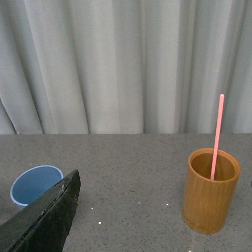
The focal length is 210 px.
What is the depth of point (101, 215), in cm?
40.0
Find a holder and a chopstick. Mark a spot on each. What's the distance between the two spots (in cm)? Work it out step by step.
Holder: at (211, 198), depth ≈ 32.0 cm
Chopstick: at (217, 136), depth ≈ 35.5 cm
Offset across the image ≈ 9.7 cm
Depth offset = 35.5 - 32.0 = 3.5 cm
Straight-line distance = √(offset across the image² + depth offset²) = √(9.7² + 3.5²) = 10.3 cm
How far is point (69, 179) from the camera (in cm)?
8.9
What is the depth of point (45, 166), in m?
0.370
